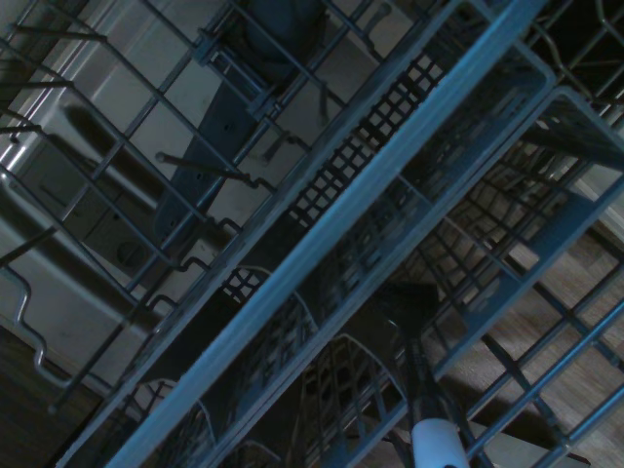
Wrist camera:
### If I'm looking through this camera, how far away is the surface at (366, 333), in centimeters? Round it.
26

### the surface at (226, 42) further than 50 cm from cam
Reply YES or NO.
NO

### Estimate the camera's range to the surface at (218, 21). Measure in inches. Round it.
13

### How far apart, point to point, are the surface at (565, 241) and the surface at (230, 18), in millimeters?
227

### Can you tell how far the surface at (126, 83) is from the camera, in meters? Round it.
0.73

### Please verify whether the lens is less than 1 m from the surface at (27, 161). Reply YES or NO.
YES

